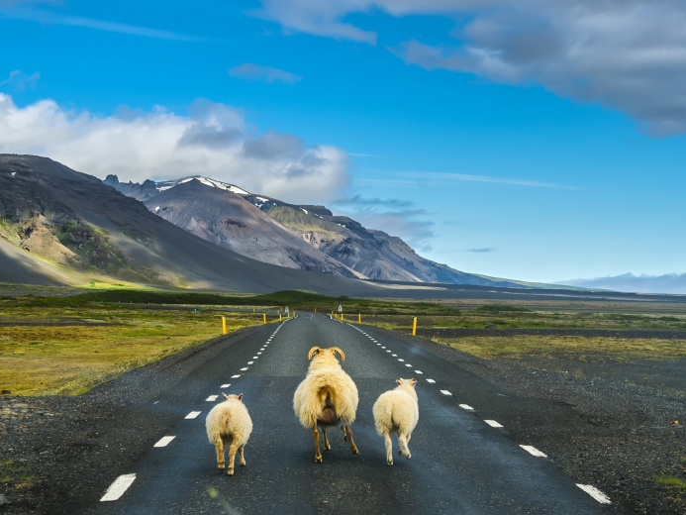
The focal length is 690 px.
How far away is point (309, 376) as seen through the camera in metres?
9.78

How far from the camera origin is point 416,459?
9418 millimetres

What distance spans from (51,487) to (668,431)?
975 cm

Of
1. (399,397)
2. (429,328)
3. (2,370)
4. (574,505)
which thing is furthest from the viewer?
(429,328)

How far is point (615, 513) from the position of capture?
6923 mm

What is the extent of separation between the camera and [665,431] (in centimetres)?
1179

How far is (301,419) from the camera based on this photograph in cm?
942

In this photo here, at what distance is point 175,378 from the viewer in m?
19.1

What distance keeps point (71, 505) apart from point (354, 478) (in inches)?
126

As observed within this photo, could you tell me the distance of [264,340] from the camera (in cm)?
3645

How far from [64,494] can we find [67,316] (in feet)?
229

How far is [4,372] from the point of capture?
78.1ft

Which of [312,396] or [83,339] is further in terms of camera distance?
[83,339]

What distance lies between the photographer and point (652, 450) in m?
10.1

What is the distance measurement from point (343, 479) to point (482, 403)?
710 cm

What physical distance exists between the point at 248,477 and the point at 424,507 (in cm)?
234

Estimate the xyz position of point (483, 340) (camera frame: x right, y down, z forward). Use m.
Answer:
(8.98, 5.28, 43.87)

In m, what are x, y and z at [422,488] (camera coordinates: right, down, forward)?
(0.91, 2.65, 7.87)

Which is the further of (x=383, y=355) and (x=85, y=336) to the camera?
(x=85, y=336)

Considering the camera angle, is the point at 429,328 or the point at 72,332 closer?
the point at 72,332

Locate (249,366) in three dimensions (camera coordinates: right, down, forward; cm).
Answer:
(-303, 357, 2240)

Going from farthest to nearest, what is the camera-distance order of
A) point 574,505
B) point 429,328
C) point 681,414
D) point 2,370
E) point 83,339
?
1. point 429,328
2. point 83,339
3. point 2,370
4. point 681,414
5. point 574,505

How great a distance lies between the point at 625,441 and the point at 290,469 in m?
5.48
